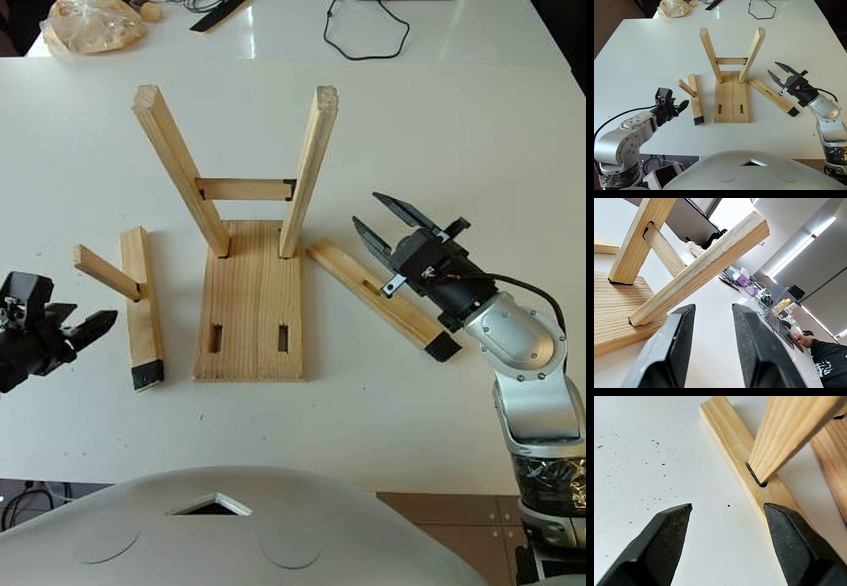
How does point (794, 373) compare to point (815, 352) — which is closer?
point (794, 373)

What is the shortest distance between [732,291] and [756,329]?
64.9cm

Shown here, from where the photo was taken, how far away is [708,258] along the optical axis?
0.414ft

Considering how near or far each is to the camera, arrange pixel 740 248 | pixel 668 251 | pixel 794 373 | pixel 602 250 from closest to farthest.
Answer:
pixel 794 373 < pixel 740 248 < pixel 668 251 < pixel 602 250

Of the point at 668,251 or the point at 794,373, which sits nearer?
the point at 794,373

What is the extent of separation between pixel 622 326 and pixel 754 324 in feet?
0.579

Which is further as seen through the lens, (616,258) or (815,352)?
(815,352)

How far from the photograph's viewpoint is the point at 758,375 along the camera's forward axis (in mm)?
57

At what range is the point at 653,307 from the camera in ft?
0.521

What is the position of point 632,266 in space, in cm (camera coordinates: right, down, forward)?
(-14.4, -5.7, 20.4)

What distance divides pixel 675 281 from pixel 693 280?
0.024 m

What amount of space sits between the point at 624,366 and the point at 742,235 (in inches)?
8.26

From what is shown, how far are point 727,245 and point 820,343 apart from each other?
3.631ft

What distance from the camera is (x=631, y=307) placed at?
19.0cm

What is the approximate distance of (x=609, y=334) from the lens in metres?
0.144

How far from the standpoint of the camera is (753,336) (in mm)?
63

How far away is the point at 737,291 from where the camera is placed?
791 mm

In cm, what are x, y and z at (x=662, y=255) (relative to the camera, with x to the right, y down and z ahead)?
(-7.8, -6.3, 17.0)

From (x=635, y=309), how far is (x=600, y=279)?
7.3 cm

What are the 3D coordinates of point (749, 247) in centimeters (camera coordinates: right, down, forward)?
(3.2, -5.4, 12.3)

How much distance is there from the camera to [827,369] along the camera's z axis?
0.689 m

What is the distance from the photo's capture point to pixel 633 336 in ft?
0.546

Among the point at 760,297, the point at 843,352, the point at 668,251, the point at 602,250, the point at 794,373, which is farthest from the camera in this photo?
the point at 760,297
